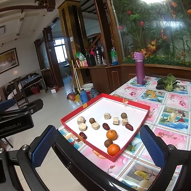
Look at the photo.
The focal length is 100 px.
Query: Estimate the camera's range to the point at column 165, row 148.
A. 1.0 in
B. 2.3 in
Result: B
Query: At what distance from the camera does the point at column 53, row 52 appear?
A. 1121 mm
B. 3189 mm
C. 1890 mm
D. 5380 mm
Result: B
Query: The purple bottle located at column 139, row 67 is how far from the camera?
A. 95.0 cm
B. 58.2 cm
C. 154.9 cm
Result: B
